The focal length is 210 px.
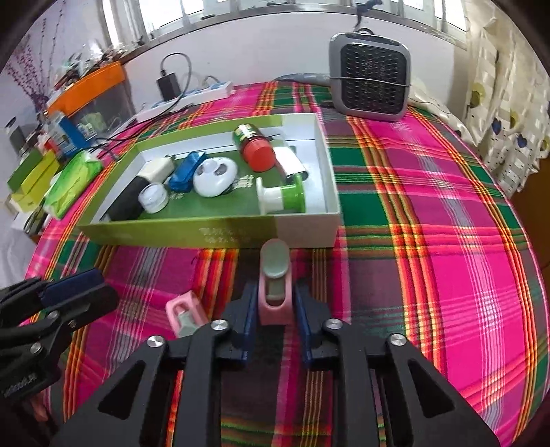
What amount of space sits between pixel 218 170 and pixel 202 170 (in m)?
0.018

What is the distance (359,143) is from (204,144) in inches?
7.32

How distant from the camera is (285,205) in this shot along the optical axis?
0.143 metres

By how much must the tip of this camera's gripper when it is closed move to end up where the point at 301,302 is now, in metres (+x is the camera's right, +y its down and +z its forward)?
(0.012, -0.002, -0.033)

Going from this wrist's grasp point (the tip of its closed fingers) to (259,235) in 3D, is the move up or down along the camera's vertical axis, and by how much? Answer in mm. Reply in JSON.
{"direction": "up", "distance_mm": 34}

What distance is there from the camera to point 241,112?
0.986 ft

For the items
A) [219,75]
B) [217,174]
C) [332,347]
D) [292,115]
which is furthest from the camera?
[219,75]

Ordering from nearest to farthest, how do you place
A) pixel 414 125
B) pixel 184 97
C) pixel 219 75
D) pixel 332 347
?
pixel 332 347 < pixel 414 125 < pixel 184 97 < pixel 219 75

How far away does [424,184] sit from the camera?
6.67 inches

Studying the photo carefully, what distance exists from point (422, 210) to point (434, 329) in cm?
10.2

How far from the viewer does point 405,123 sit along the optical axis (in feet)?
0.833

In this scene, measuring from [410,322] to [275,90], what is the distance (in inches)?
18.20

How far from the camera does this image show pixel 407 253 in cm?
13.1

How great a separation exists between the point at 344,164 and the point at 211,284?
16.6 cm

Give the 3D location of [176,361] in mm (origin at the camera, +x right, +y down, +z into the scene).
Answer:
(-36, 49, 62)

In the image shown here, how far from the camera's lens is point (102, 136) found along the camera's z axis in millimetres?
423

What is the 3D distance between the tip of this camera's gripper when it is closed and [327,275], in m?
0.035

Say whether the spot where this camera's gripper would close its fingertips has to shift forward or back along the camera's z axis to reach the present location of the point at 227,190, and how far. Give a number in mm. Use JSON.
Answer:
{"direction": "forward", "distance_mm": 55}

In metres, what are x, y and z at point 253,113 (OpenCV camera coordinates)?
(-0.030, -0.177, 0.285)

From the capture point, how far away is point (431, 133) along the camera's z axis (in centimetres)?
23.7

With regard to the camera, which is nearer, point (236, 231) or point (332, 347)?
point (332, 347)

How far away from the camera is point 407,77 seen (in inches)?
7.33

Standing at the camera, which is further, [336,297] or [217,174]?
[217,174]

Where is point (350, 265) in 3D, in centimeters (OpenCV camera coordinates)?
(5.1, 2.3, 13.3)

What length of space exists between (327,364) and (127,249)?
0.618 feet

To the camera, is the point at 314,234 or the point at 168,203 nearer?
the point at 314,234

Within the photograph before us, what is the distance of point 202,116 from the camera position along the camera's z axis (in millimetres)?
325
